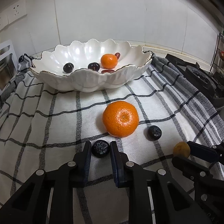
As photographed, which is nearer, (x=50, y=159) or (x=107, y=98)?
(x=50, y=159)

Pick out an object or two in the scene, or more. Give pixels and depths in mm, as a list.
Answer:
- large mandarin (120, 118): 119 mm
- small mandarin (109, 60): 241 mm
- dark blueberry (100, 148): 115 mm
- scalloped white bowl (84, 81): 137 mm
- checked cloth (60, 120): 151 mm

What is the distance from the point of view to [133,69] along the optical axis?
0.144 meters

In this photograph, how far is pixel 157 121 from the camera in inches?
6.29

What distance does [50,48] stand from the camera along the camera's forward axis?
29.3cm

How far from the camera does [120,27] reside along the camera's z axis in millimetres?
303

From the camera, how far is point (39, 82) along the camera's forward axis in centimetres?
23.6

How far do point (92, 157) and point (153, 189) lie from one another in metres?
0.080

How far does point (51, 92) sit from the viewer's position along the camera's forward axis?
195 mm

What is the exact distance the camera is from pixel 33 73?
14.4 centimetres

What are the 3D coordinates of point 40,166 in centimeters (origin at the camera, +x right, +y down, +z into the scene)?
(-8.9, 6.9, 9.9)

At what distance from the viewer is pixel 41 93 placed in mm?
200

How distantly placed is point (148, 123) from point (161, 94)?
0.280 ft

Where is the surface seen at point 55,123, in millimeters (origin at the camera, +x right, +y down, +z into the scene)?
(-88, 17, 147)

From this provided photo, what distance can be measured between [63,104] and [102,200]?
161mm

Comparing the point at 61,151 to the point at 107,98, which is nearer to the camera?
the point at 61,151

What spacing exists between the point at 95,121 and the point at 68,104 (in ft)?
0.208

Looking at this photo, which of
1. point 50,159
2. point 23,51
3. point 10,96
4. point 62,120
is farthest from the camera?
point 23,51
